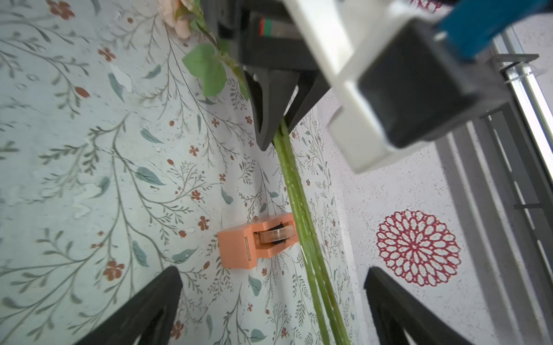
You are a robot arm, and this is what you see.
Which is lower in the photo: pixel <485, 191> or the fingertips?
In the photo, the fingertips appear lower than pixel <485, 191>.
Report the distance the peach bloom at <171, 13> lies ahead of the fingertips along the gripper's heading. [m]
About 0.288 m, forward only.
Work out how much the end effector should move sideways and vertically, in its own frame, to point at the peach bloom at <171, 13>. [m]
The gripper should go 0.157 m left and 0.153 m up.
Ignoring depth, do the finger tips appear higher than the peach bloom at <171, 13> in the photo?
No.
